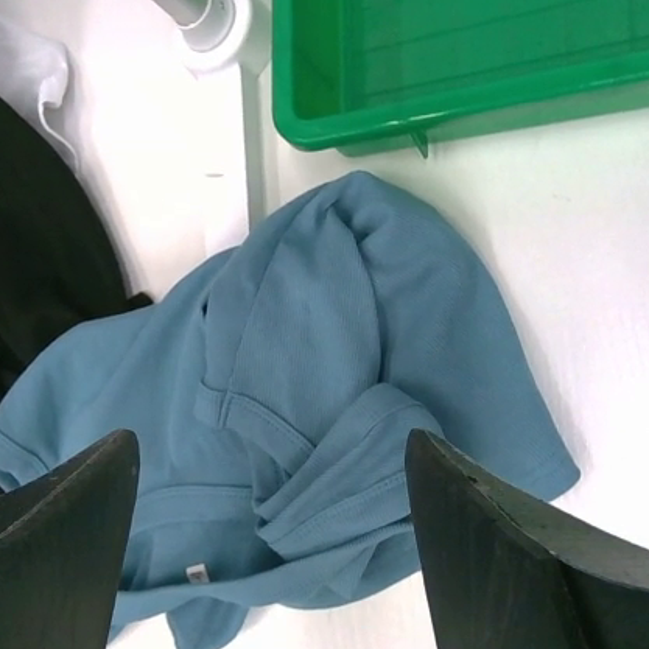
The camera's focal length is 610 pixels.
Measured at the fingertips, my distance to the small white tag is 0.20 meters.
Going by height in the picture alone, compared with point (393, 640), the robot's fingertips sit higher.
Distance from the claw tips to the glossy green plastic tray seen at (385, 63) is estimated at 0.26 meters.
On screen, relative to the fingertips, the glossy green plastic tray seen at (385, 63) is higher.
